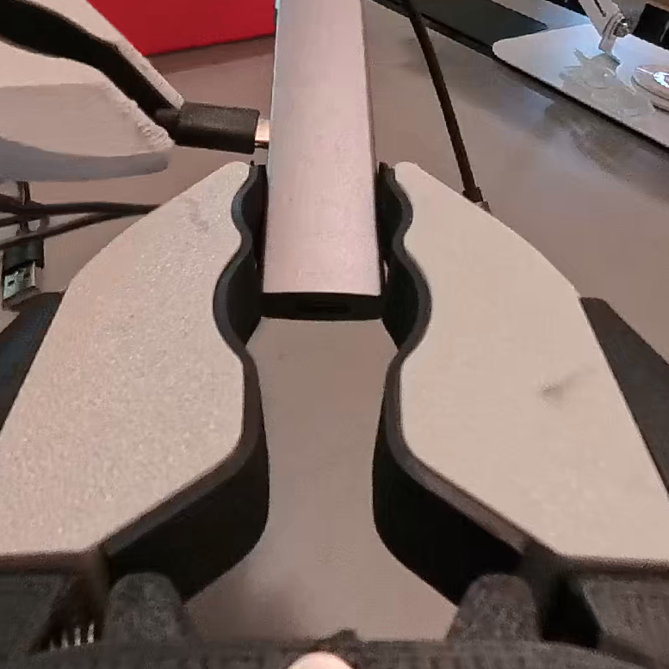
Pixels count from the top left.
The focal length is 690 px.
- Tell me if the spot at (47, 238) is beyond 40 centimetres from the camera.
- no
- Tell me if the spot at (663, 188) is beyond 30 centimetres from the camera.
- yes
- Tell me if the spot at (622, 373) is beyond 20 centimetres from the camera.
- no
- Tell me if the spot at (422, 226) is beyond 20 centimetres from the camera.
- no
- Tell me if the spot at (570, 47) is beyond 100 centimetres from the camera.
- no
